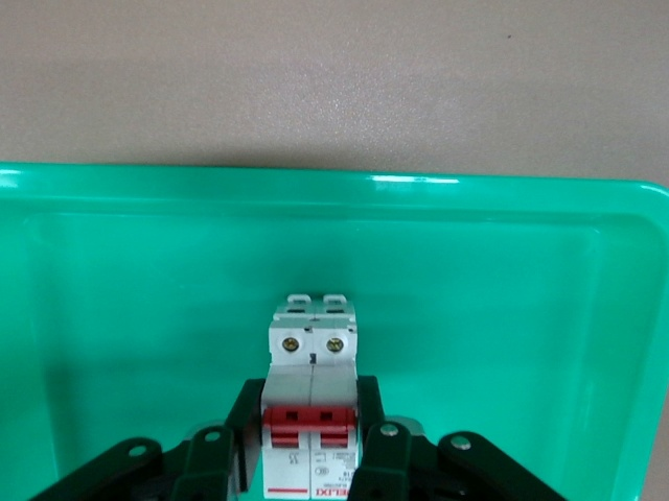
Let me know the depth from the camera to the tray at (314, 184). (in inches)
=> 6.5 inches
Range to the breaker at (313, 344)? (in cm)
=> 16.1 centimeters
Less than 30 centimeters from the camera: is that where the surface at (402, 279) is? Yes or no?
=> Yes
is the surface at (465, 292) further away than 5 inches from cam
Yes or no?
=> Yes
